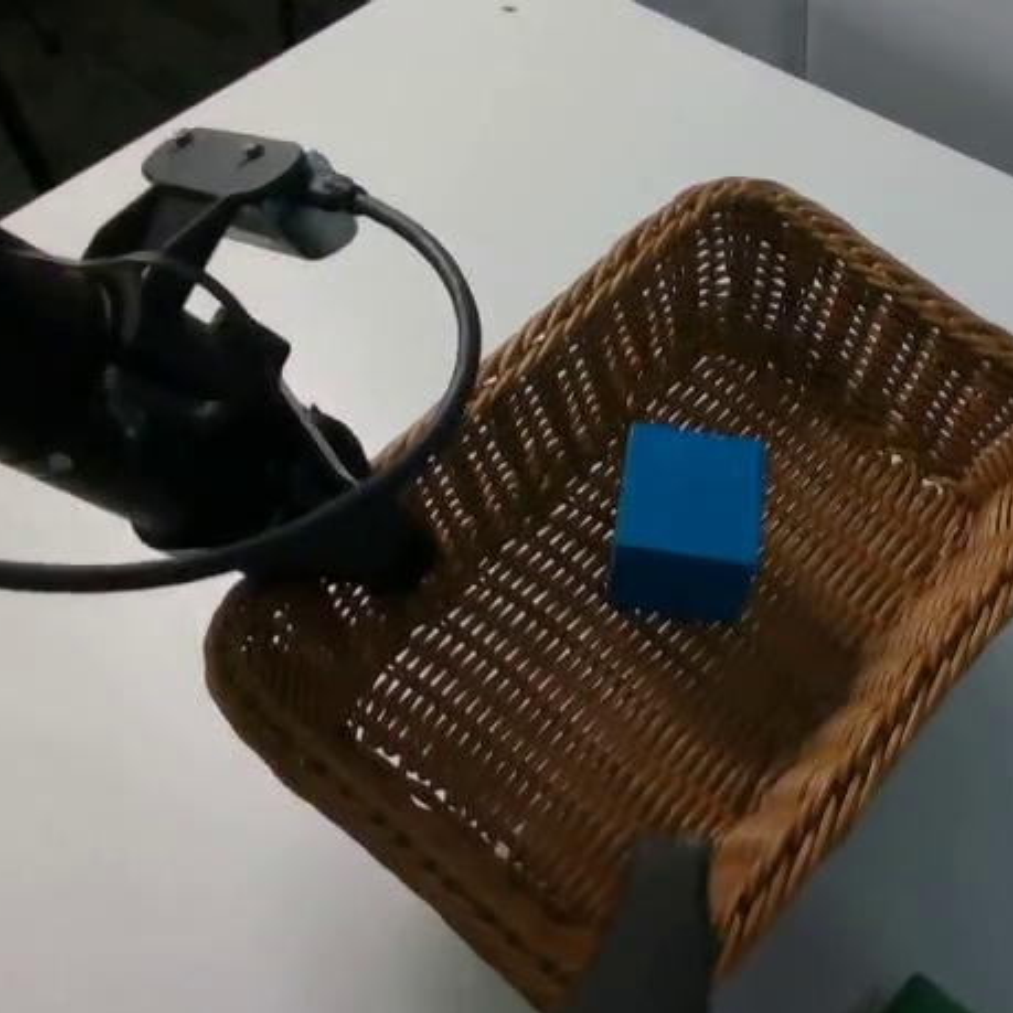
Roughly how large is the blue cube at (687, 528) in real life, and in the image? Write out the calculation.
Actual span ≈ 7.0 cm
Opposite edges: (675, 617), (702, 433)
Span in the image = √((702 − 675)² + (617 − 433)²) = 186 px
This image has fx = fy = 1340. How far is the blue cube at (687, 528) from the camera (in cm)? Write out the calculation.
Depth = focal length × actual span / span in the image = 1340 × 7.0 / 186 = 50.4 cm
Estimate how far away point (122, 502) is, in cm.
37.5
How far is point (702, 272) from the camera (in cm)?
55.0
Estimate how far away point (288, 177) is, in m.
0.371
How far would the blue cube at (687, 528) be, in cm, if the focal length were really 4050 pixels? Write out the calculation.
Depth = focal length × actual span / span in the image = 4050 × 7.0 / 186 = 152.4 cm
